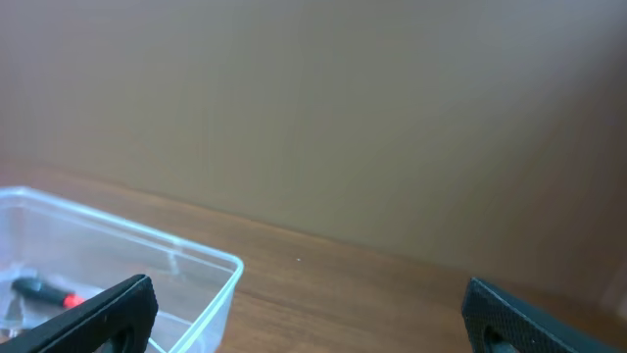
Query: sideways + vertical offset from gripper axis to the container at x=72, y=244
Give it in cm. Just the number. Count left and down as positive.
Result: 28.7, 16.1
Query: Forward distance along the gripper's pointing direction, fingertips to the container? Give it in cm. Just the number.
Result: 23.5
